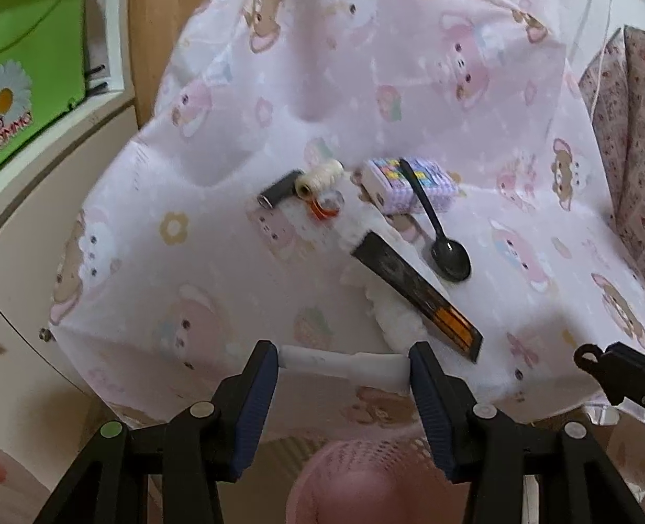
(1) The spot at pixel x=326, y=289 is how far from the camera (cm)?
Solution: about 20.4cm
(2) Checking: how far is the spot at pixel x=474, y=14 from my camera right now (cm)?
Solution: about 19.4cm
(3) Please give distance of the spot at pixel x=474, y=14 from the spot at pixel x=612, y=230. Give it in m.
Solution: about 0.346m
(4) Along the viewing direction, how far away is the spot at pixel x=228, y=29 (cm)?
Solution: about 29.8cm
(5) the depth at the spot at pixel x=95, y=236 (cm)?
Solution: about 19.8cm
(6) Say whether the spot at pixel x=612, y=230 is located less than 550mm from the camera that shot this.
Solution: yes
